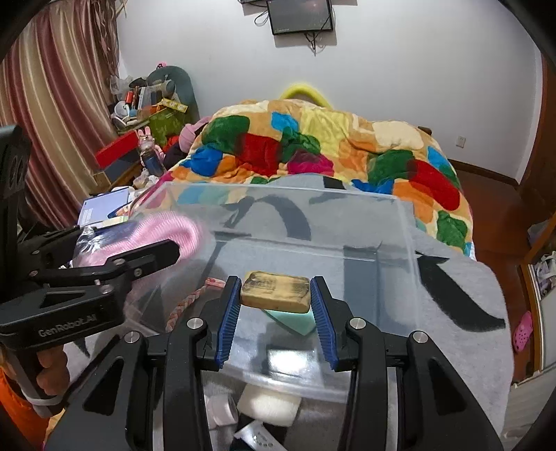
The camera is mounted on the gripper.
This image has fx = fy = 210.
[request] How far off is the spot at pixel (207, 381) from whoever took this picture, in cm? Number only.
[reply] 14.1
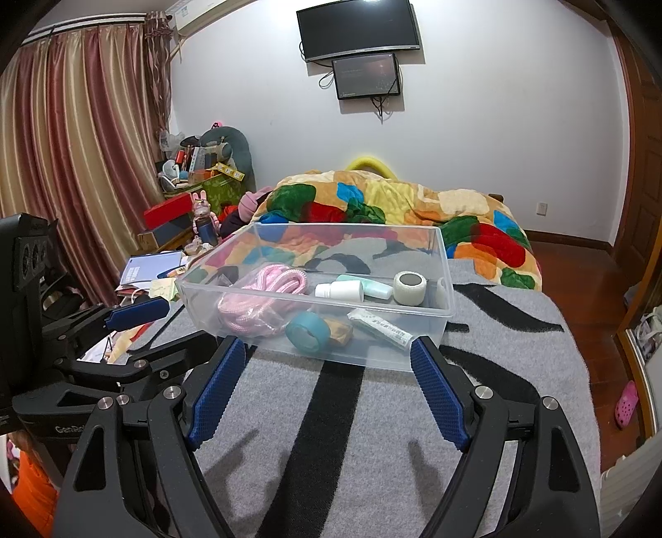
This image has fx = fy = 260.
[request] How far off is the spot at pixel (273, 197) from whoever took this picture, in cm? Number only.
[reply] 79.3
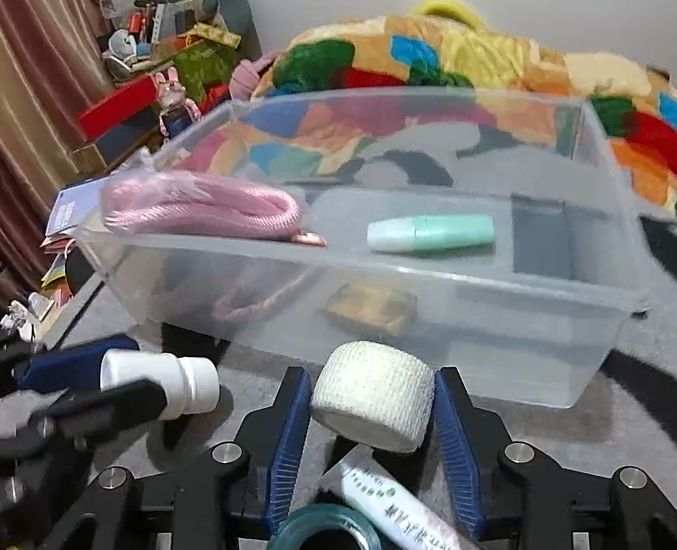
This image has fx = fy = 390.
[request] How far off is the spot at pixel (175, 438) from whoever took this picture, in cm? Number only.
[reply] 16.5
